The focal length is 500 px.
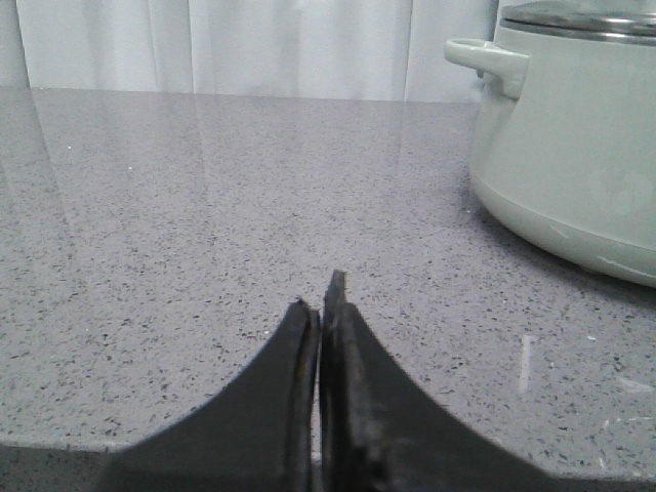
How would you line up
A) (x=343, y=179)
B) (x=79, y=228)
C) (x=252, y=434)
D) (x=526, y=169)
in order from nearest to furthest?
(x=252, y=434)
(x=526, y=169)
(x=79, y=228)
(x=343, y=179)

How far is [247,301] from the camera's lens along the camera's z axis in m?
0.272

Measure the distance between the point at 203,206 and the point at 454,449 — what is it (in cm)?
34.8

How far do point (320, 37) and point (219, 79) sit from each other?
0.542 ft

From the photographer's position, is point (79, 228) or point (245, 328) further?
point (79, 228)

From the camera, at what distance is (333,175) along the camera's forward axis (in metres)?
0.457

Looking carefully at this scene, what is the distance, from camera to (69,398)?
20.7cm

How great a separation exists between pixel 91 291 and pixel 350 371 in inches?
9.21

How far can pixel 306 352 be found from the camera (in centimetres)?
10.6

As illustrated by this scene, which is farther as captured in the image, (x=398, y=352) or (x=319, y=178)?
(x=319, y=178)

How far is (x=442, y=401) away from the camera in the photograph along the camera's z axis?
20.7 centimetres

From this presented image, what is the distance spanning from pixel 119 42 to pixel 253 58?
0.656ft

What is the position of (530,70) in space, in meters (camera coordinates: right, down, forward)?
(0.115, -0.087, 0.289)

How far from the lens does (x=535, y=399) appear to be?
21.0 centimetres

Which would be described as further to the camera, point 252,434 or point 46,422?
point 46,422

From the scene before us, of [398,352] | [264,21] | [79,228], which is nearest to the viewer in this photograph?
[398,352]

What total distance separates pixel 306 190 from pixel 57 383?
0.249 metres

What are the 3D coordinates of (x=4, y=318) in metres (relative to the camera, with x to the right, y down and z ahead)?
(-0.164, 0.048, 0.257)

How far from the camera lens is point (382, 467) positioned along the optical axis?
0.058 m

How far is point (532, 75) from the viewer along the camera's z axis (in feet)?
0.943

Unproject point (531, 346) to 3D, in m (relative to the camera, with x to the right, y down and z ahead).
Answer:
(0.097, 0.059, 0.242)

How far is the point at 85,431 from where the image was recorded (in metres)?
0.192

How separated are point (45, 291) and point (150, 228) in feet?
0.285
